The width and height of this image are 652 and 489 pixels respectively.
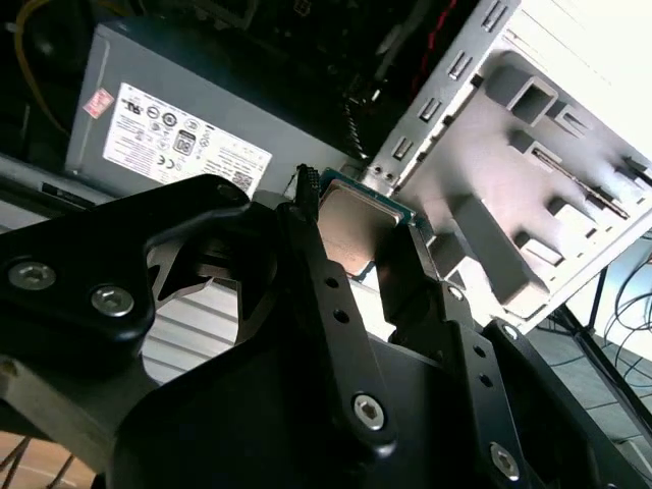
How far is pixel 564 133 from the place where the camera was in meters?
0.37

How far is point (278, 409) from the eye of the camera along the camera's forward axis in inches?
2.60

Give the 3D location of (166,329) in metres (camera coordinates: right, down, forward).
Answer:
(-0.103, 0.058, 0.263)

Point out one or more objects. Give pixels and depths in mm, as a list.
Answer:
- cpu (357, 225): 151 mm

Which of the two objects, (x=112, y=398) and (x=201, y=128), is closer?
(x=112, y=398)

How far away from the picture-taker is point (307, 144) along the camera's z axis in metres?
0.21

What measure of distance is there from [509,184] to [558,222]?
3.03 inches

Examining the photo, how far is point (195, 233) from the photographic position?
9.8cm

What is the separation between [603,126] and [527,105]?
0.10m

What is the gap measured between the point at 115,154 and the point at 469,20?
18.0 centimetres

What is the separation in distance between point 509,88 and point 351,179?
0.24 metres

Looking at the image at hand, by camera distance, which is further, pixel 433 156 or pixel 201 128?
pixel 433 156

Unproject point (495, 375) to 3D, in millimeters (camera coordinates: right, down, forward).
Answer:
(39, 30, 90)

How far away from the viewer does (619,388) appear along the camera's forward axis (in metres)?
1.10

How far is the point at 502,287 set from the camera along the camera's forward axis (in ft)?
0.98

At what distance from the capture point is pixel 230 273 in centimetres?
11.1

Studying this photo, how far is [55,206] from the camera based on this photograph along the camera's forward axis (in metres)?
0.21

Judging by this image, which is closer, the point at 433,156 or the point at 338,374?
the point at 338,374
